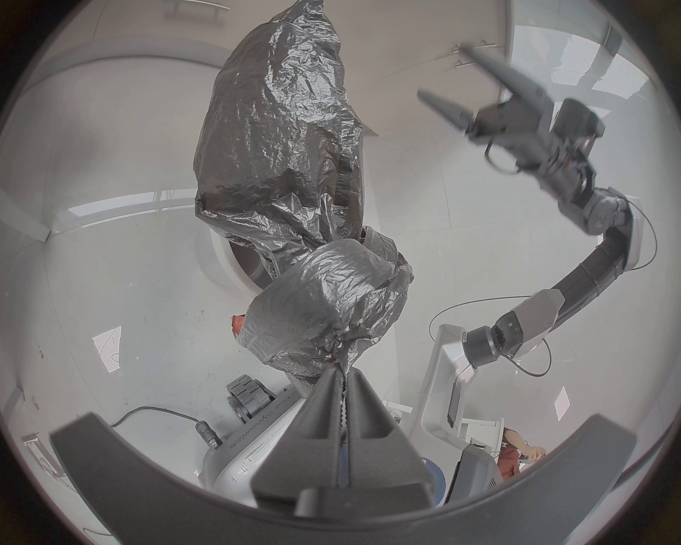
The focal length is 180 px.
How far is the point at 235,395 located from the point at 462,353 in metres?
0.470

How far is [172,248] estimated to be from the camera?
0.922ft

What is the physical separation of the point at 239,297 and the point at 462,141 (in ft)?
3.590

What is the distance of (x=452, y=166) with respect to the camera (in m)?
0.725

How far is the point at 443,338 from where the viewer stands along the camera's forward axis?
35.9 centimetres

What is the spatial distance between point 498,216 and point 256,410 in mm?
1097

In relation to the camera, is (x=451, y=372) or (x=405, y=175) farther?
(x=405, y=175)

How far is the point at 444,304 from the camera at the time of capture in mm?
922

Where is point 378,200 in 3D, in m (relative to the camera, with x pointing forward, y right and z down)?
(0.996, 0.214, -0.410)

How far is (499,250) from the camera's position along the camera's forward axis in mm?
697

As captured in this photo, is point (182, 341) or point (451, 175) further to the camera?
point (451, 175)

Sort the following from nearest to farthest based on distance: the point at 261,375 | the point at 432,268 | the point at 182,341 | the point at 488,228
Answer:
1. the point at 182,341
2. the point at 261,375
3. the point at 488,228
4. the point at 432,268

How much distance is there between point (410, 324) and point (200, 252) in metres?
1.105

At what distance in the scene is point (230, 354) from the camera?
0.360 metres

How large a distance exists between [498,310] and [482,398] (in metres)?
0.685

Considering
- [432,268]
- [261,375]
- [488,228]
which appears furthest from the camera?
[432,268]

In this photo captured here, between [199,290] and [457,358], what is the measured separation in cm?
55.9

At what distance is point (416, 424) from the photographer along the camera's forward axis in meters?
0.194

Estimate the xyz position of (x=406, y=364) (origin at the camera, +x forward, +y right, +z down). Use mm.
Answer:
(1162, 459, 646)

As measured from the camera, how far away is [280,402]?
268mm

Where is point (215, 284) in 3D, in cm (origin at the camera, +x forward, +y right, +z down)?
(35.1, -27.5, 2.7)

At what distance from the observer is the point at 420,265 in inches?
37.52

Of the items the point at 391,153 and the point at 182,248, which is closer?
the point at 182,248
